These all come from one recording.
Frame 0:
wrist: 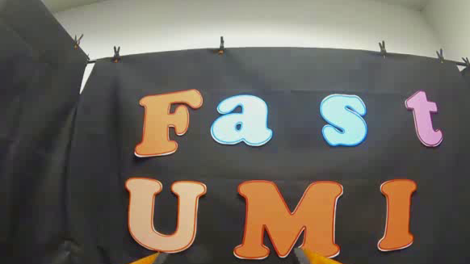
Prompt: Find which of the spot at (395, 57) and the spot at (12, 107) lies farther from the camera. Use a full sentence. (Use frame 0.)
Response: Ranking the spot at (395, 57) and the spot at (12, 107) by depth, the farther comes out as the spot at (395, 57).

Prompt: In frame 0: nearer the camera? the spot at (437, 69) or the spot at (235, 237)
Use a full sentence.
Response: In the comparison between the spot at (437, 69) and the spot at (235, 237), the closer to the camera is the spot at (235, 237).

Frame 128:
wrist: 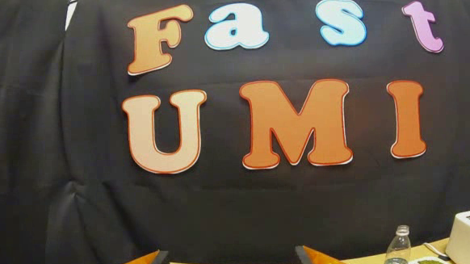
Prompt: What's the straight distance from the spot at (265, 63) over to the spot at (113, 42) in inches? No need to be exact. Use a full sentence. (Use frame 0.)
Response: The spot at (265, 63) and the spot at (113, 42) sit about 60 in from each other.

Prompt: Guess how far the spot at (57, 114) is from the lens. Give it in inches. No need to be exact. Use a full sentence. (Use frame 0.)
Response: From the lens, the spot at (57, 114) is about 37 in away.

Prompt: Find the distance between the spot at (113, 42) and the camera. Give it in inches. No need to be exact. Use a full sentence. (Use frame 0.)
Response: The distance from the camera to the spot at (113, 42) is 74 in.

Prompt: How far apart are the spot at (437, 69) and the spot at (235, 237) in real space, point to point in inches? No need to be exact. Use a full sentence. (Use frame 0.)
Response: Measured in 3D, the distance from the spot at (437, 69) to the spot at (235, 237) is 47 in.

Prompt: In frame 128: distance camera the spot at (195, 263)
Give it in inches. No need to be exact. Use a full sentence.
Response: The camera sees the spot at (195, 263) at a depth of 32 in.

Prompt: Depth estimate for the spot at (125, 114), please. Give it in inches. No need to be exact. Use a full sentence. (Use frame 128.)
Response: Seen from the camera, the spot at (125, 114) lies at a depth of 35 in.

